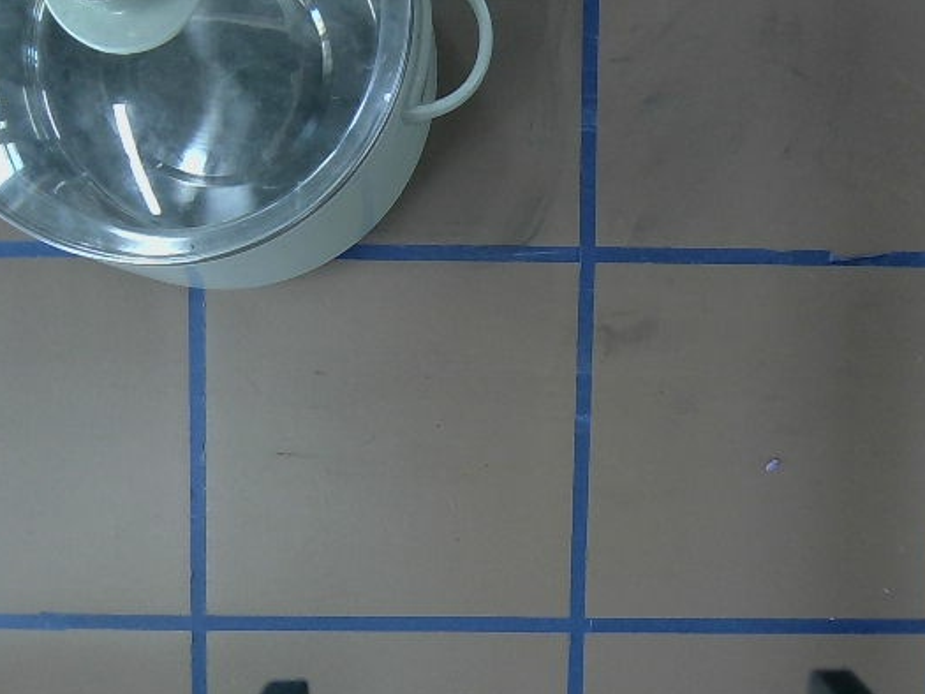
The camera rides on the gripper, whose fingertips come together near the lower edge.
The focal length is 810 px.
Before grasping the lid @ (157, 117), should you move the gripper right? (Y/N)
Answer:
N
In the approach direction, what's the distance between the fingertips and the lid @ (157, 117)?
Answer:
10.9 in
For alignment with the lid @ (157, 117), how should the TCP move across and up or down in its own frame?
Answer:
left 7.3 in, up 6.9 in
